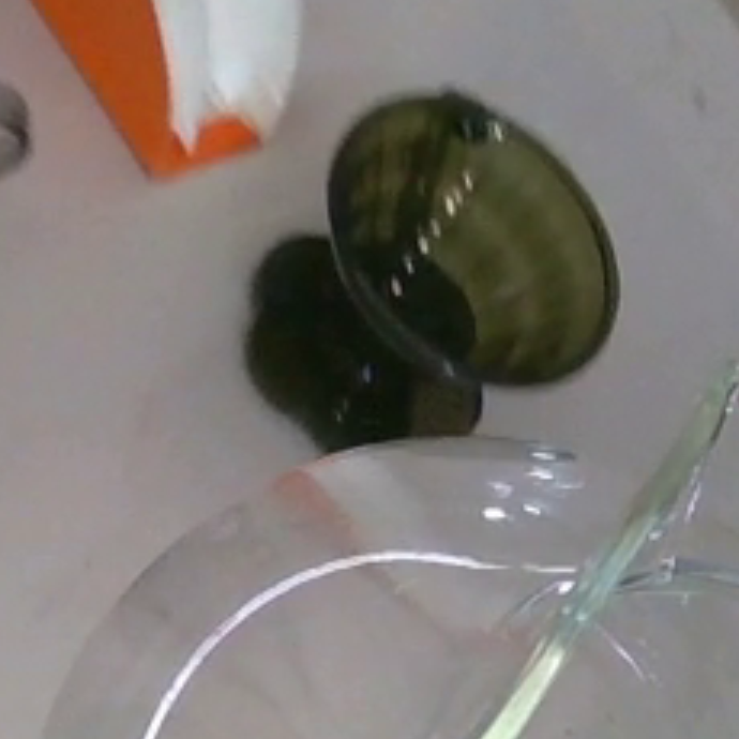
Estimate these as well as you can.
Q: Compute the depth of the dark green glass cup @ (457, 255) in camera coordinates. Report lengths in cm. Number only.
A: 44.4
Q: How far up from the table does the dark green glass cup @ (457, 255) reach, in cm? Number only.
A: 7.8
